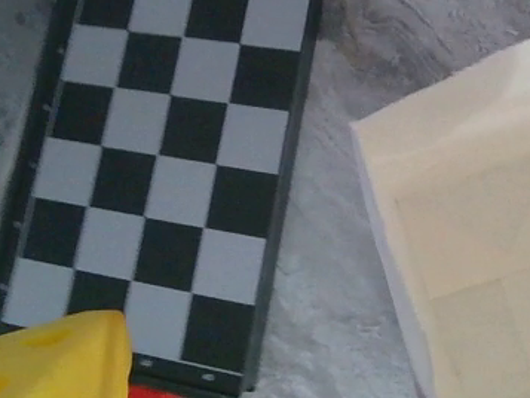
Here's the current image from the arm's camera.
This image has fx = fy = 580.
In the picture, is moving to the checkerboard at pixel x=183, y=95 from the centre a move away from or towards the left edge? Towards.
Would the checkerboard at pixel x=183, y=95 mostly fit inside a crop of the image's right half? No.
